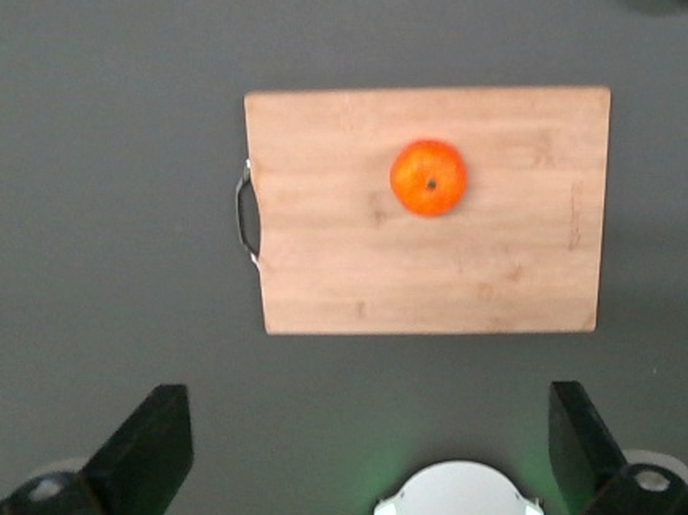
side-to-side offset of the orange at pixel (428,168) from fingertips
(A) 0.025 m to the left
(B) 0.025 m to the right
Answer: B
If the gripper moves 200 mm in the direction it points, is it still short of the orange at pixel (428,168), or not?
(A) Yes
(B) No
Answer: A
